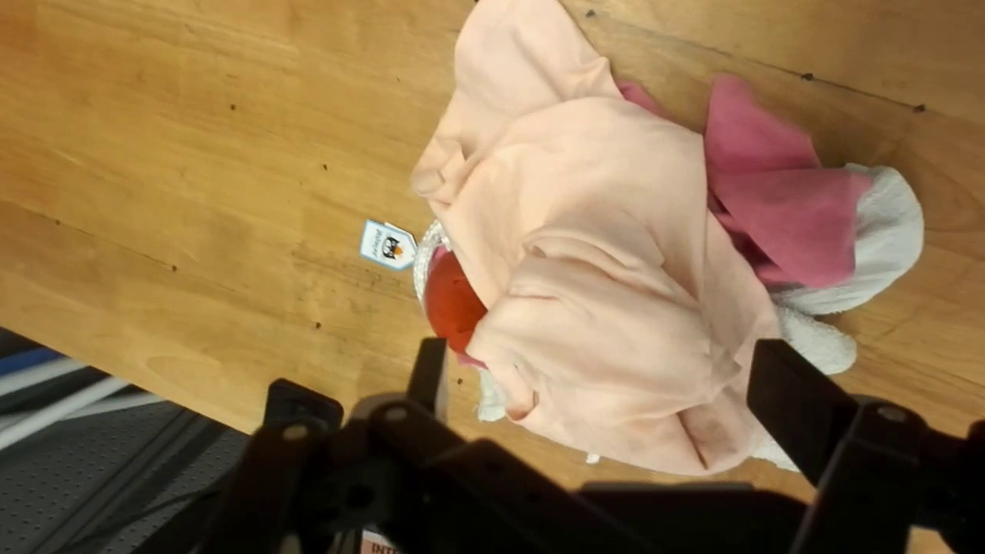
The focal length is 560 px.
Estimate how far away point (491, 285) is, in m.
0.376
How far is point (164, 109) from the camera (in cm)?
48.7
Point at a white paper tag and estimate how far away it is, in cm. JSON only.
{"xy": [388, 247], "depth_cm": 47.0}
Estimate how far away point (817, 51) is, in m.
0.353
